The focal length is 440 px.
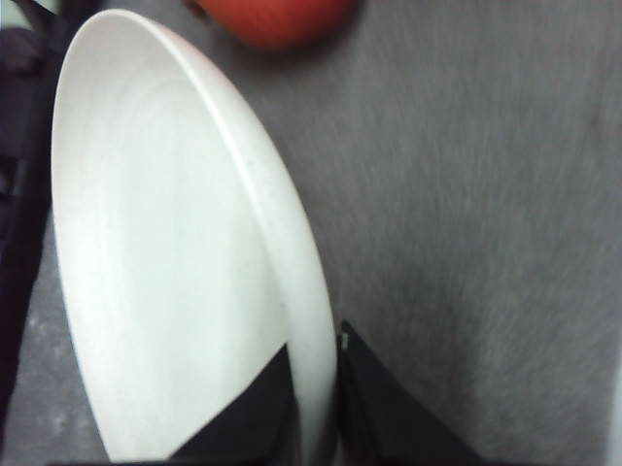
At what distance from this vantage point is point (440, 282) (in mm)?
171

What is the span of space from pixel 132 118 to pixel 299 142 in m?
0.074

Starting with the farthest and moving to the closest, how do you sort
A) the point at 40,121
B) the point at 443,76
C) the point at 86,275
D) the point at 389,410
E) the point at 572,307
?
the point at 40,121 → the point at 86,275 → the point at 443,76 → the point at 572,307 → the point at 389,410

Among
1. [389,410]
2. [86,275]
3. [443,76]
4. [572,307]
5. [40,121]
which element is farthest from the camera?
[40,121]

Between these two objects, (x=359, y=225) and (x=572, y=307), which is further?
(x=359, y=225)

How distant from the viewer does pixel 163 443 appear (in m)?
0.202

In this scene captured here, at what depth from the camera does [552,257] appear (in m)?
0.154

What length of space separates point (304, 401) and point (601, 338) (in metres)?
0.109

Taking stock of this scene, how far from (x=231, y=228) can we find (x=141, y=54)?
74 mm

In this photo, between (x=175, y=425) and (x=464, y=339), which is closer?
(x=464, y=339)

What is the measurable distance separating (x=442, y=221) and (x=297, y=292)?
10.2 cm

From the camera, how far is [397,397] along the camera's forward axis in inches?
3.40

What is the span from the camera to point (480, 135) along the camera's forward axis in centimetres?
17.2

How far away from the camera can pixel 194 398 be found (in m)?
0.196

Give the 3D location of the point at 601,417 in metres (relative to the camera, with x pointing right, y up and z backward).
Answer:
(0.089, -0.059, -0.141)

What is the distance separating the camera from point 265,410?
81 millimetres

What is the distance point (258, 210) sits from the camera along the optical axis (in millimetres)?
83

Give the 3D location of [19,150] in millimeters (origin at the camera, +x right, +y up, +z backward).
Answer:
(-187, 50, -272)

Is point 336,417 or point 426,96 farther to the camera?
point 426,96

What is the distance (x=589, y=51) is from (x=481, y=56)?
0.037 metres

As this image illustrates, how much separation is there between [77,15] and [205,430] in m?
0.302

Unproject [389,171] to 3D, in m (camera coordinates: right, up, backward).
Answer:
(0.028, 0.026, -0.187)

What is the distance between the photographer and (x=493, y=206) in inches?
6.54
